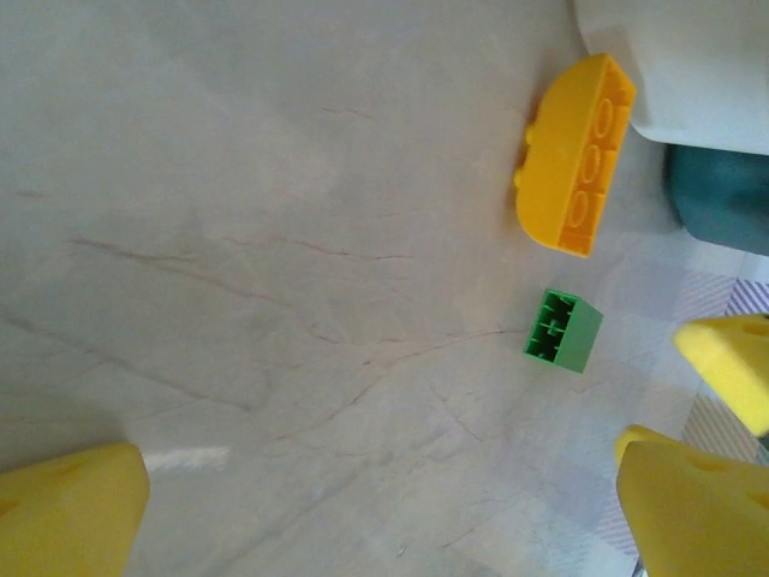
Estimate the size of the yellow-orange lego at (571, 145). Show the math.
Physical span ≈ 6.2 cm
Opposite edges: (543, 244), (597, 56)
Span in pixels = √((597 − 543)² + (244 − 56)²) = 196 px
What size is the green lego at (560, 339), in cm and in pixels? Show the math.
Physical span ≈ 3.1 cm
Opposite edges: (552, 363), (576, 297)
Span in pixels = √((576 − 552)² + (363 − 297)²) = 70 px
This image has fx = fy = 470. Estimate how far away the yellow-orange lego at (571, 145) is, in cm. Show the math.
Depth = focal length × physical span / span in pixels = 470 × 6.2 / 196 = 14.9 cm
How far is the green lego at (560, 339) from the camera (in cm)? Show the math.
Depth = focal length × physical span / span in pixels = 470 × 3.1 / 70 = 20.8 cm
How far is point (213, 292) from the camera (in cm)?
9.9
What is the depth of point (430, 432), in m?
0.17
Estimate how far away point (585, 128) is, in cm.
15.0
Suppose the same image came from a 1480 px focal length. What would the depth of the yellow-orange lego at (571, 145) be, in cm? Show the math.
Depth = focal length × physical span / span in pixels = 1480 × 6.2 / 196 = 46.8 cm
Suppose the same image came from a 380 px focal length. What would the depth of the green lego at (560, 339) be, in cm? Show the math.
Depth = focal length × physical span / span in pixels = 380 × 3.1 / 70 = 16.8 cm
